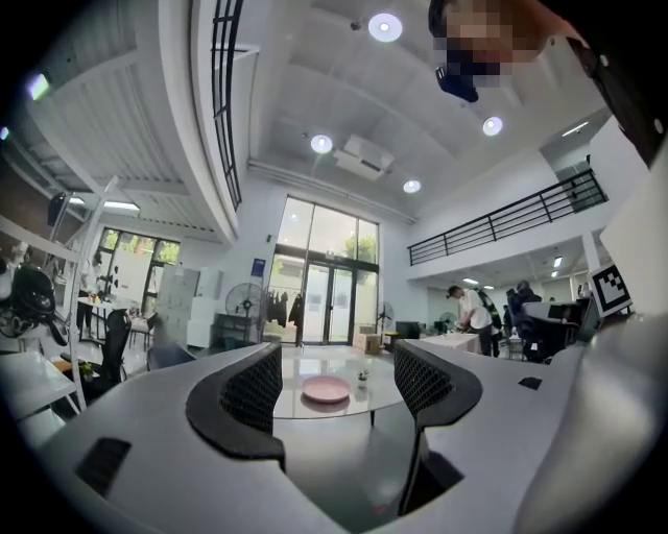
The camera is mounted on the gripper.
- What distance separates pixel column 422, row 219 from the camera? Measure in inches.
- Roughly 225.8 in.
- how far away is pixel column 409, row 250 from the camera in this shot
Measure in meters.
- The depth is 6.046 m.
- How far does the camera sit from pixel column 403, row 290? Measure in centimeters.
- It's 553.7 cm away.
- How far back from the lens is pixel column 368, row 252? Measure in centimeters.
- Somewhere near 560.1 cm.
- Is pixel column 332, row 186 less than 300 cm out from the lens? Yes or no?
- no
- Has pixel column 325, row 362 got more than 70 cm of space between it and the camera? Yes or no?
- yes
